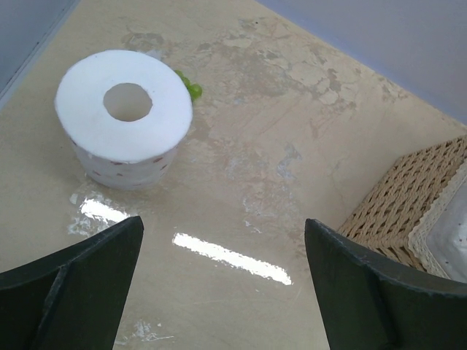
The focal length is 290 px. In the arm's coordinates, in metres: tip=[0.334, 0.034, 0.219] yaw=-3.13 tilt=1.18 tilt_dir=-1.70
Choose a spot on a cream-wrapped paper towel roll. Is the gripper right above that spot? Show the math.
Cream-wrapped paper towel roll: pixel (124, 109)
Spot straight below the gripper: (171, 249)
Gap right in the image ≈ -0.064 m
Gap up in the image ≈ 0.114 m
Image right, in the arm's axes = (cos(yaw), sin(yaw)) = (cos(-3.13), sin(-3.13)) = (-1.000, -0.012)
Image up, in the arm's axes = (-sin(yaw), cos(yaw)) = (0.012, -1.000)
Move = gap right × image right + gap up × image up = -0.064 × (-1.000, -0.012) + 0.114 × (0.012, -1.000) = (0.065, -0.113) m
Target = tip + move = (0.334, 0.034) + (0.065, -0.113) = (0.399, -0.079) m
Distance to move = √(0.065² + (-0.113)²) = 0.130 m
Lined up (within 0.02 m)? 0.130 ≥ 0.02, so no
